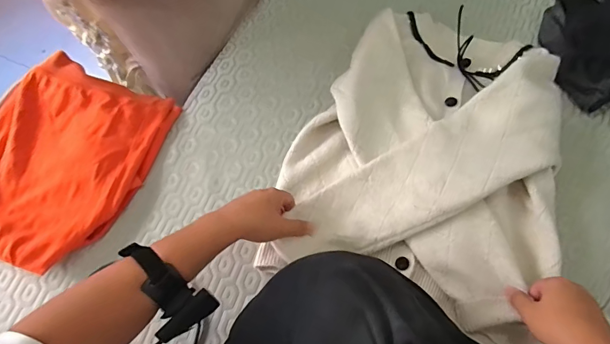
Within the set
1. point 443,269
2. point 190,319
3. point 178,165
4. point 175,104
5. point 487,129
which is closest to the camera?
point 190,319

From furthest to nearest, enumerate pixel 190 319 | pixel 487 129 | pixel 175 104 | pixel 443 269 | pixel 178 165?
pixel 175 104 → pixel 178 165 → pixel 487 129 → pixel 443 269 → pixel 190 319

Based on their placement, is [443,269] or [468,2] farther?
[468,2]

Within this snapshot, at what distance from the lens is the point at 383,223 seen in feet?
1.716

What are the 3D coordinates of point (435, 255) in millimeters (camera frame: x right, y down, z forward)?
(180, 115, 505)

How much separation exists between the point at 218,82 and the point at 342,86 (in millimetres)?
237

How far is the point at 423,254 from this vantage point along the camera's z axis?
0.511 metres

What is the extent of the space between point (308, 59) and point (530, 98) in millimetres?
368

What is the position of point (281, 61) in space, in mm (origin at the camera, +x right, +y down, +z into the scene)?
(-39, -195, 705)

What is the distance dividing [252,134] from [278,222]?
8.22 inches

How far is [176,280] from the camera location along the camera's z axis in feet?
1.364

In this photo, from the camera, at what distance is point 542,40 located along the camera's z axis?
67.0 centimetres

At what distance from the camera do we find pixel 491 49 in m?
0.658

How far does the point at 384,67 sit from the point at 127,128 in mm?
418

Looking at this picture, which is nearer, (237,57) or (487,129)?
(487,129)

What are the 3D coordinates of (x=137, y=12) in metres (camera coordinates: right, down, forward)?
(-0.266, -0.252, 0.652)

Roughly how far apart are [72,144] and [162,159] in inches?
5.06

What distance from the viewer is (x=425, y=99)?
607mm

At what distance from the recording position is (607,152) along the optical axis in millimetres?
568

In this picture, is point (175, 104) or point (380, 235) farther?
point (175, 104)

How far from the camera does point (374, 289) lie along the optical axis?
1.224ft

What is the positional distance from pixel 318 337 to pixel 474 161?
0.345 meters

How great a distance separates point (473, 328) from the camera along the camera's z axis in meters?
0.468
